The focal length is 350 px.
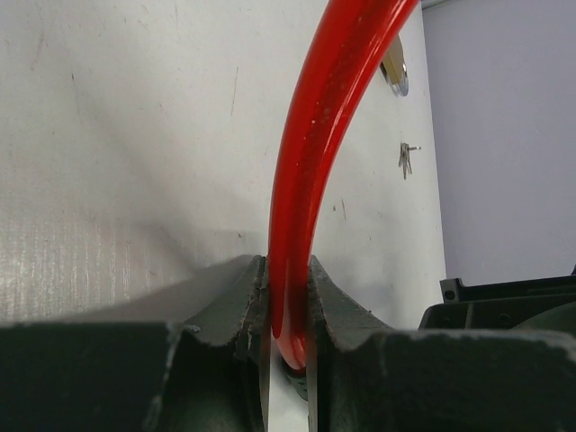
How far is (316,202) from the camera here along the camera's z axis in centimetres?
8.4

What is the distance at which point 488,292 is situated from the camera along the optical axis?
0.206 meters

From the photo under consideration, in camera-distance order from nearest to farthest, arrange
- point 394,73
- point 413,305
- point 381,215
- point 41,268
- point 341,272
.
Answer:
1. point 41,268
2. point 341,272
3. point 381,215
4. point 394,73
5. point 413,305

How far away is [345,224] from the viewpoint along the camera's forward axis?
245 mm

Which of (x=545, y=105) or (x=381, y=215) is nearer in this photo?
(x=381, y=215)

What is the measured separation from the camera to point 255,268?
12.1 centimetres

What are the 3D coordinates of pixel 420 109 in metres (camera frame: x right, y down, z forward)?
(0.214, -0.178, 0.567)

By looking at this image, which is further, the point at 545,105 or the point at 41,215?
the point at 545,105

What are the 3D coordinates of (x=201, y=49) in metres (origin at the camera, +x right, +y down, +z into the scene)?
(-0.034, -0.065, 0.135)

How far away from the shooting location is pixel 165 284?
0.111 m

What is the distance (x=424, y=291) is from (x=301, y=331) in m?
0.397

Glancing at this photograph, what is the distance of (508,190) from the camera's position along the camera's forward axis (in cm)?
64.7

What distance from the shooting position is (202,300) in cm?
12.4

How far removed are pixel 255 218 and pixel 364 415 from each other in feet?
0.391

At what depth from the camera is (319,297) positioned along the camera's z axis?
0.095 m

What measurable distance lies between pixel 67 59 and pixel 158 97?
29mm

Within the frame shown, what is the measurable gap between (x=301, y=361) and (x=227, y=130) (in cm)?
9.3

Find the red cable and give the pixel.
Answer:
(301, 180)
